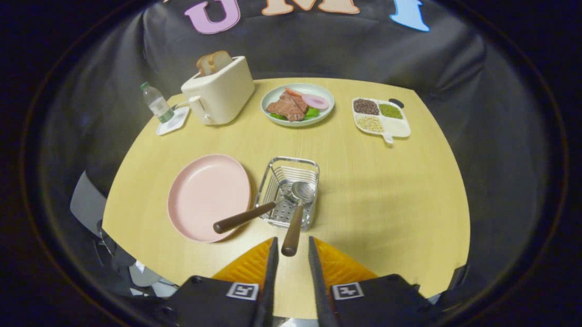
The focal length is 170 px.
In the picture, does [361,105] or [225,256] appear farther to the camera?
[361,105]

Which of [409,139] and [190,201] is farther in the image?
[409,139]

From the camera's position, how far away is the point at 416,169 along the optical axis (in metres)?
0.323

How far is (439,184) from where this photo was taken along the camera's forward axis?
291 millimetres

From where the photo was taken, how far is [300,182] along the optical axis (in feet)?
1.013

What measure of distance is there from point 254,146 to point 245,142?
3.1 cm

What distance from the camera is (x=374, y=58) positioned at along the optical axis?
490 millimetres

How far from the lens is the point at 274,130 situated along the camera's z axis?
427mm

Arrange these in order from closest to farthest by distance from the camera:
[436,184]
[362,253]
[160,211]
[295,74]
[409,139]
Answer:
[362,253]
[436,184]
[160,211]
[409,139]
[295,74]

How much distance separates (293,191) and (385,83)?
663 millimetres

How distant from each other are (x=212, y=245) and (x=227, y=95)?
0.406 meters

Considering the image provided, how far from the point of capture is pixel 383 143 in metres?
0.374

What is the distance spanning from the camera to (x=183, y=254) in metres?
0.259

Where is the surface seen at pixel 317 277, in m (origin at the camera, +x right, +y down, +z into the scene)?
(0.015, 0.075, 0.077)

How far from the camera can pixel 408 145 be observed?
0.362 meters

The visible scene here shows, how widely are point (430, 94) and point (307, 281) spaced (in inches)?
35.54

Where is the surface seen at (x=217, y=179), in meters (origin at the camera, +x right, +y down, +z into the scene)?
(-0.165, 0.039, 0.354)
